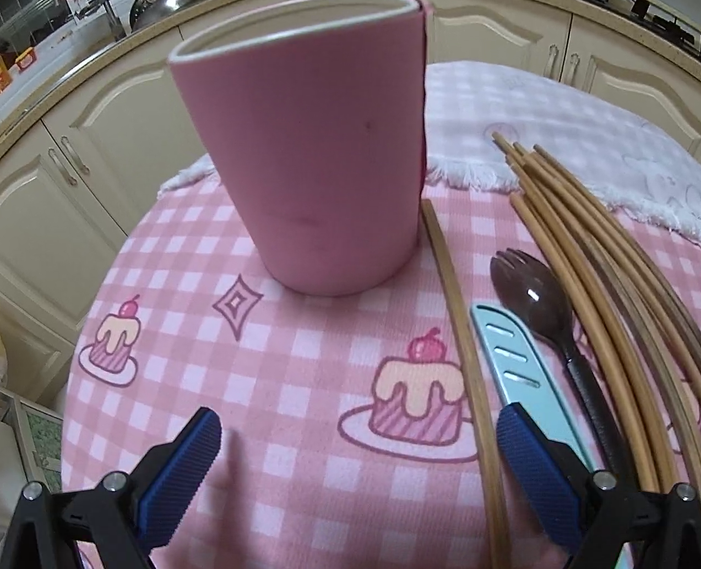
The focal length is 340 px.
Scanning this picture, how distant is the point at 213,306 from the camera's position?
15.4cm

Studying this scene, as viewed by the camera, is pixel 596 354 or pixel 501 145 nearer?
pixel 596 354

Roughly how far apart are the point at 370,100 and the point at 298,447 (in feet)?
0.384

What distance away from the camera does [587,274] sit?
131 mm

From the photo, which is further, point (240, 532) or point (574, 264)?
point (574, 264)

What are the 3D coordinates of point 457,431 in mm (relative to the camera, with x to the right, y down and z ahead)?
(39, 53, 111)

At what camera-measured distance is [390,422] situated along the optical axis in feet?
0.381

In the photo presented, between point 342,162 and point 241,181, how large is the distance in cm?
3.5

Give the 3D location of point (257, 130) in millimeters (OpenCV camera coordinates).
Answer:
(-25, -42, 83)

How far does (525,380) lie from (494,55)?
791mm

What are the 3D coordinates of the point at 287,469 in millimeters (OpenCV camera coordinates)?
(-24, 67, 110)

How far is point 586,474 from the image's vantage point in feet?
0.202

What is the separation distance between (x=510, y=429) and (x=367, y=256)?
0.083 m

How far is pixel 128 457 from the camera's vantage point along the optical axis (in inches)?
4.53

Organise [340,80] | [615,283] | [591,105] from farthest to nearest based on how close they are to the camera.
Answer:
[591,105] > [615,283] > [340,80]

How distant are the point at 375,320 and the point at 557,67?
73.0cm

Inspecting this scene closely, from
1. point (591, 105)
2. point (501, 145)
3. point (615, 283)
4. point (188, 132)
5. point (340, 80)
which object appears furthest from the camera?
point (188, 132)

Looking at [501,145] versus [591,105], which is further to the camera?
[591,105]

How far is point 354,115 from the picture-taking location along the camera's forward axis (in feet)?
0.272

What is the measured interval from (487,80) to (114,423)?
14.55 inches

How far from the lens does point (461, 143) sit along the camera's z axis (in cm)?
19.7

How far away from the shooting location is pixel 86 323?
16.1 centimetres

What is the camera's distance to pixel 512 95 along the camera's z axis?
234mm
